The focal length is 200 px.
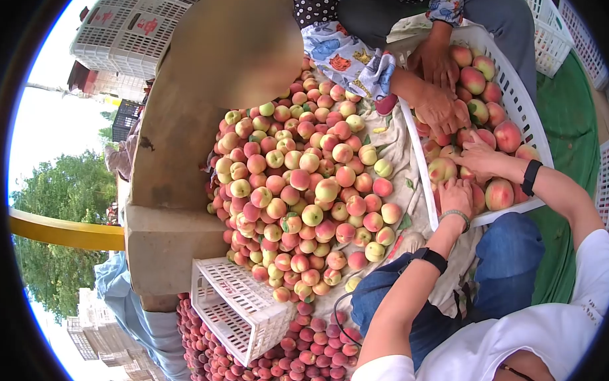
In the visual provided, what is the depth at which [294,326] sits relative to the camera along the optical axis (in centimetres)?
81.5

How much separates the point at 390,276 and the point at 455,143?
0.37 m

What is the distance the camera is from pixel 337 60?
1.046 ft

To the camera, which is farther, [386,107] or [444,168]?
[386,107]

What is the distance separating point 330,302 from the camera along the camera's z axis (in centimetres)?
81.1

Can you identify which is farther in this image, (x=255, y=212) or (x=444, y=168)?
(x=255, y=212)

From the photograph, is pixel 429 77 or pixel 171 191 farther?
pixel 171 191

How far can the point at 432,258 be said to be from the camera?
25.5 cm

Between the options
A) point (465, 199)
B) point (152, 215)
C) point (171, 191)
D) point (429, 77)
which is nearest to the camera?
point (465, 199)

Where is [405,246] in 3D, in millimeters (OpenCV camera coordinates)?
(345, 195, 623)

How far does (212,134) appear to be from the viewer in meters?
1.07

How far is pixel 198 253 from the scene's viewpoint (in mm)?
926

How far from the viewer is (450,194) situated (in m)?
0.33

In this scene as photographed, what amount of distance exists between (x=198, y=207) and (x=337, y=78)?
114.8cm

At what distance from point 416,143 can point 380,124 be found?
15.28 inches

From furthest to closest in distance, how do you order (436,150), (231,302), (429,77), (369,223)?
(231,302) > (369,223) > (436,150) > (429,77)

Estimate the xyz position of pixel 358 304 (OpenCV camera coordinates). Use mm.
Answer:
(93, 203, 310)

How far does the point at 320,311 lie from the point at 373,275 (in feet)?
2.06

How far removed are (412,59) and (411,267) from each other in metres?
0.50

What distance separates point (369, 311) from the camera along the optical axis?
289 mm

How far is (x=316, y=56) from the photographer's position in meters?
0.33

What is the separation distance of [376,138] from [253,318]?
858 mm

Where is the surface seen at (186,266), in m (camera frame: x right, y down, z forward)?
(-0.621, 0.390, 0.876)
